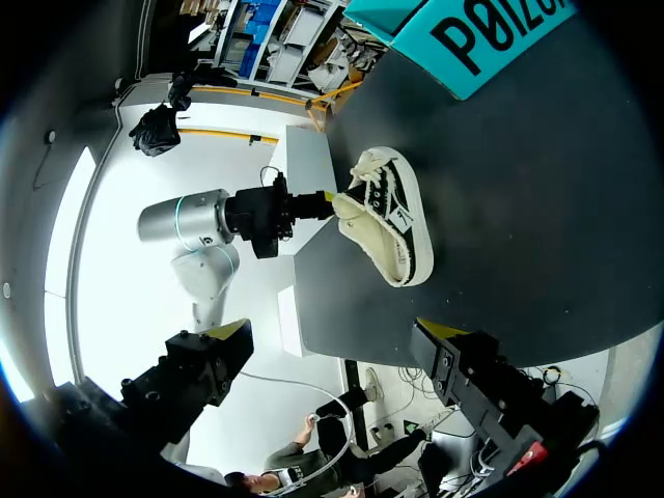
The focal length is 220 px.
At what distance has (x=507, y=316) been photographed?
193 millimetres

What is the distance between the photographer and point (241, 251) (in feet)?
5.26

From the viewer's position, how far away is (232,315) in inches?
57.06

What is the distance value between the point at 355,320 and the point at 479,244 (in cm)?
33.1

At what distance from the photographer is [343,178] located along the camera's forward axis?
54.7 centimetres

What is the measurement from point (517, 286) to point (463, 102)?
0.27 meters

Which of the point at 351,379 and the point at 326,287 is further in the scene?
the point at 351,379

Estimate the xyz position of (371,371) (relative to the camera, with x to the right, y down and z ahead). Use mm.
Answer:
(310, 1014, 1543)

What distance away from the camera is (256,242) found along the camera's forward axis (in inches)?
11.61

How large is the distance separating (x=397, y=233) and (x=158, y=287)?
5.528 feet

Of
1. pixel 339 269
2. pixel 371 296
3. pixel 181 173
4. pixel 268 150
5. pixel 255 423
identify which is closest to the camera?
pixel 371 296

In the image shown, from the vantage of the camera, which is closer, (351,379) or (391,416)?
(391,416)

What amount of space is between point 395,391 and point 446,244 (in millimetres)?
1504

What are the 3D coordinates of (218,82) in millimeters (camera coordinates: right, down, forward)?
(-1046, -1492, 1351)

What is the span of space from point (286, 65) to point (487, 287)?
7.712ft

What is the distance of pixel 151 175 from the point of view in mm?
1350

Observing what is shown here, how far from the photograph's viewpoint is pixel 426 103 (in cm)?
29.9

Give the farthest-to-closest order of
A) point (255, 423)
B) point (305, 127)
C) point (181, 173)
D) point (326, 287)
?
point (305, 127) > point (181, 173) > point (255, 423) > point (326, 287)

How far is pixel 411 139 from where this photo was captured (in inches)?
13.47

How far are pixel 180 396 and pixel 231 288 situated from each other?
1.65 meters

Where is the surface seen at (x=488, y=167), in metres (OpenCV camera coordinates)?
(0.203, -0.104, 0.220)

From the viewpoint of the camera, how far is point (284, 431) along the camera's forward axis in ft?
4.34

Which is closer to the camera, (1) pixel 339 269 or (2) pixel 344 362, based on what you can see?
(1) pixel 339 269
